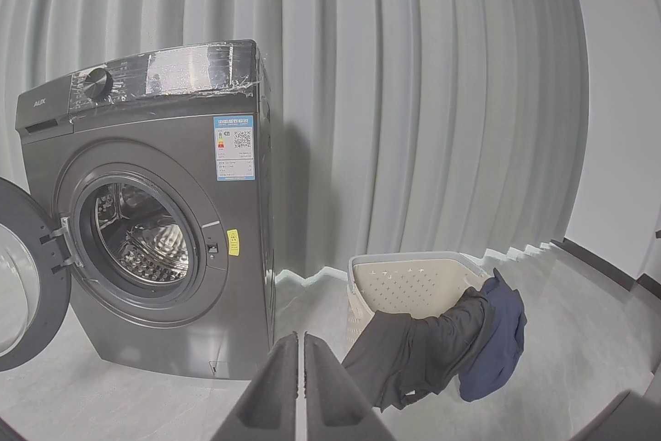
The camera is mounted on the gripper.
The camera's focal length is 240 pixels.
**Question:** Okay, the navy garment at (493,366) versus the washer: which one's closer to the camera?
**Answer:** navy garment

**Question:** open gripper how much for the blue-and-white label in millimetres? Just the number.
**Answer:** 67

**Question:** How long is the blue-and-white label in reality in millimetres? Just the number.
**Answer:** 110

**Question:** Tell me the distance from the viewpoint to the small yellow sticker. Answer in millimetres. Just the number.
**Answer:** 444

